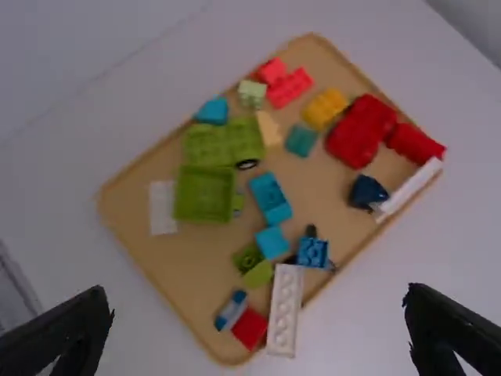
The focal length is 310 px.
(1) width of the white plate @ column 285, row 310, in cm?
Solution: roughly 3.3 centimetres
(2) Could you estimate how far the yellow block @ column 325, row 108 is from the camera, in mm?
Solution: roughly 392 millimetres
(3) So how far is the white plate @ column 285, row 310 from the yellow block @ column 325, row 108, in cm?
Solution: roughly 25.0 centimetres
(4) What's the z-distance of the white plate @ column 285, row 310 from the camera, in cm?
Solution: roughly 33.3 centimetres
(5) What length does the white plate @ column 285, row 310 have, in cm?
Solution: roughly 9.4 centimetres
